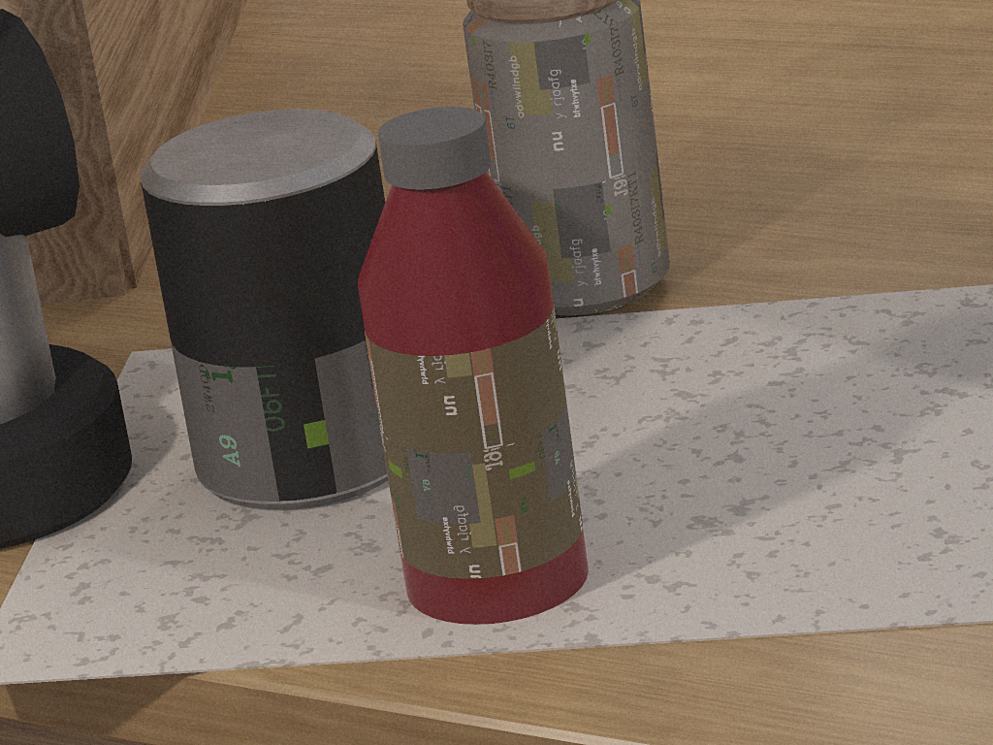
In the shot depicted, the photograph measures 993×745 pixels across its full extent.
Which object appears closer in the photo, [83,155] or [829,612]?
[829,612]

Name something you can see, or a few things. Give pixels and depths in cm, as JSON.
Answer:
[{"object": "can", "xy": [271, 302], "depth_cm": 93.5}]

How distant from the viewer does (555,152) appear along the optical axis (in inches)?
41.35

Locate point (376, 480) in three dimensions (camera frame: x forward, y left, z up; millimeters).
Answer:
(969, 38, -34)

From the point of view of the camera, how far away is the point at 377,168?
3.126 ft

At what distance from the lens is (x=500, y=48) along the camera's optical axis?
3.415ft

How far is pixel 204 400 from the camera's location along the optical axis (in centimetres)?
96.0

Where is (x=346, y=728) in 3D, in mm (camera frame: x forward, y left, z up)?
(860, 42, -100)

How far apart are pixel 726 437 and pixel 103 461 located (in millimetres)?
199

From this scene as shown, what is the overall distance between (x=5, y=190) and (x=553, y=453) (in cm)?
19.7

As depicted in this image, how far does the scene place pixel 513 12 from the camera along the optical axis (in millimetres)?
1035

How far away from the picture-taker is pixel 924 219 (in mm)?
1123

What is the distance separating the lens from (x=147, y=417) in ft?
3.44

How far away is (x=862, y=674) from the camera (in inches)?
32.71

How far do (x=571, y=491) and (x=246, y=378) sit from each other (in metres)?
0.12

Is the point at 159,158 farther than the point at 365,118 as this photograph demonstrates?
No

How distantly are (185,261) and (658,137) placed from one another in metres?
0.35
